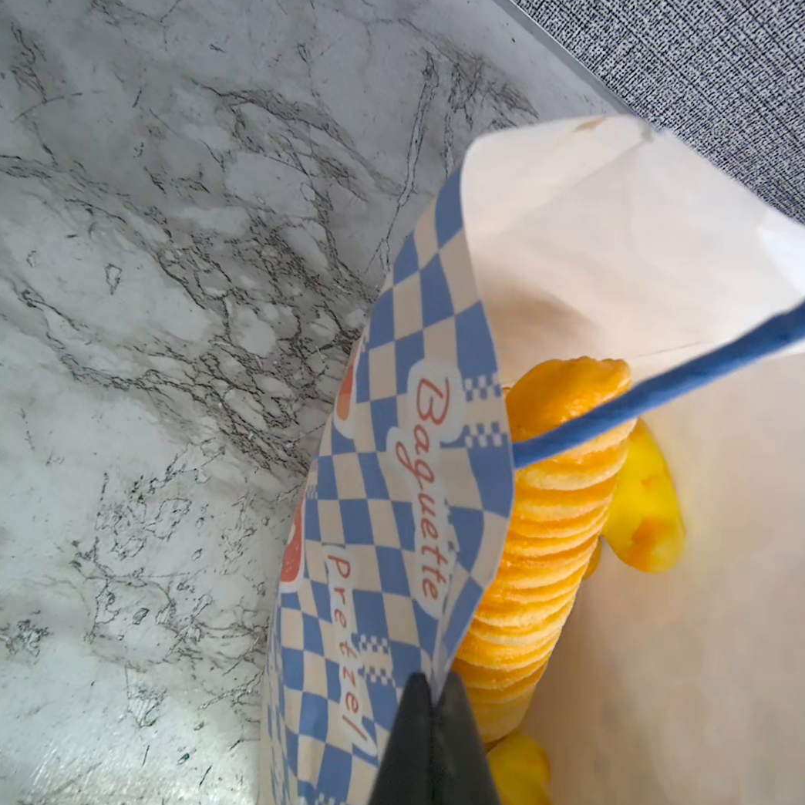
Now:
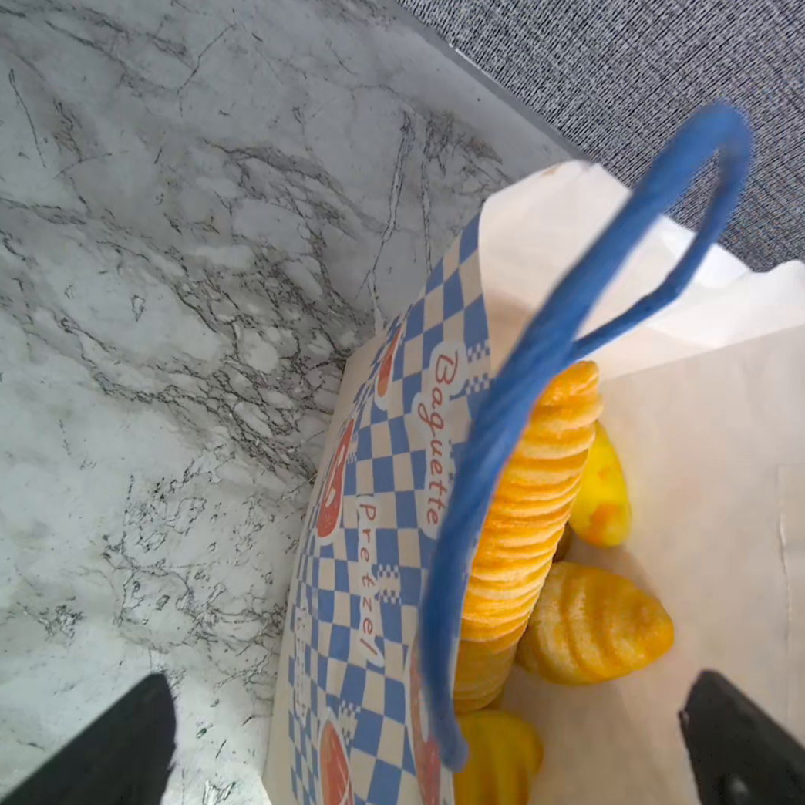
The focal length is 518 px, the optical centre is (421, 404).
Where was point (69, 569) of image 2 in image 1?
[32, 579]
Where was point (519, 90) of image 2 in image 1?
[559, 31]
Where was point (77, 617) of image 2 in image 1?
[43, 633]
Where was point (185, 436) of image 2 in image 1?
[167, 428]
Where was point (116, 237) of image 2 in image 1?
[88, 195]
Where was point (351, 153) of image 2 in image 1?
[365, 100]
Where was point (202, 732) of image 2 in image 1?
[184, 758]
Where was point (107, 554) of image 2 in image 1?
[77, 563]
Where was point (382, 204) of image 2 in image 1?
[398, 162]
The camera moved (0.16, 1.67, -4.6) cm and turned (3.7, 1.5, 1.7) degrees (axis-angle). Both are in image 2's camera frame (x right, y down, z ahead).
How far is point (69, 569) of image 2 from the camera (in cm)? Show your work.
Match in image 1: (32, 579)
Lens distortion: small, but non-square pixels can throw off triangulation
Depth by eye ≈ 29.8 cm
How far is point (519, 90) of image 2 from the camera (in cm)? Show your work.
Match in image 1: (559, 31)
Lens distortion: small, but non-square pixels can throw off triangulation
Depth by eye ≈ 53.3 cm
